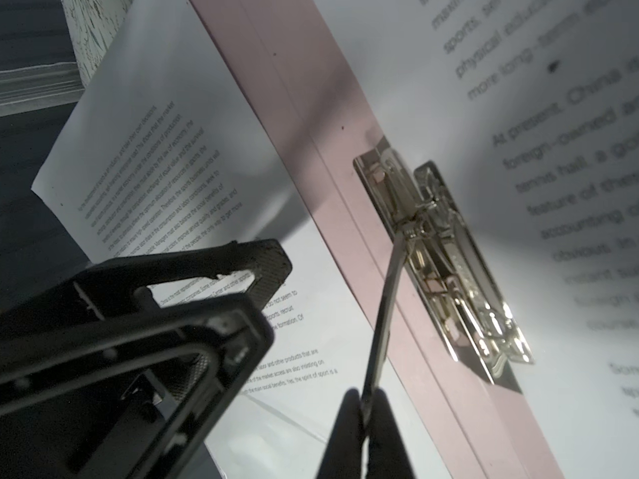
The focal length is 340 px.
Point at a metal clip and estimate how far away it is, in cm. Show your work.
Position in the image: (471, 315)
Opposite edges: (381, 141), (507, 385)
Span in the image = sqrt((507 - 381)^2 + (385 - 141)^2) = 275 px
Physical span ≈ 9.2 cm
Distance from the camera = focal length * physical span / span in the image = 340 * 9.2 / 275 = 11.4 cm
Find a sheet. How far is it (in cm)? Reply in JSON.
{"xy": [162, 174], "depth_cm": 17.7}
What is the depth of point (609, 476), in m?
0.102
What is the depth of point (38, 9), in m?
0.484
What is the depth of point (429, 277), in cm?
11.8
